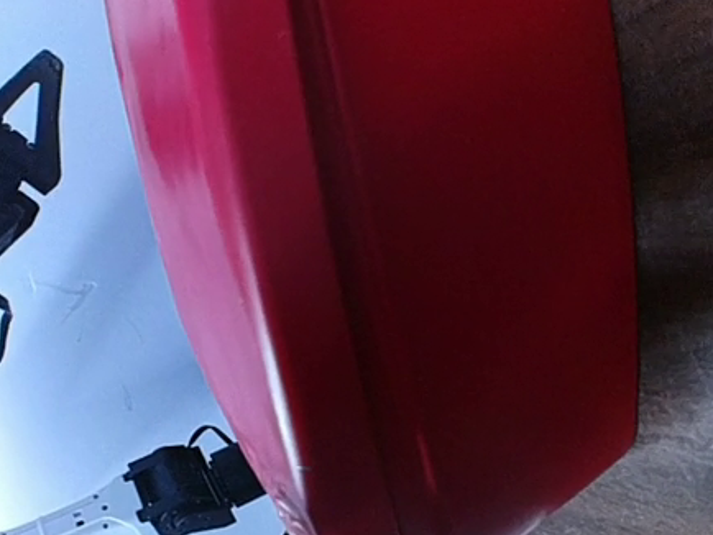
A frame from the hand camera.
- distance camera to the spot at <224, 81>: 59 millimeters
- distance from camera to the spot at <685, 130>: 78 millimeters
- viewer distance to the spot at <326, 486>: 76 millimeters
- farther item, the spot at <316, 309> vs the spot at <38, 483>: the spot at <38, 483>
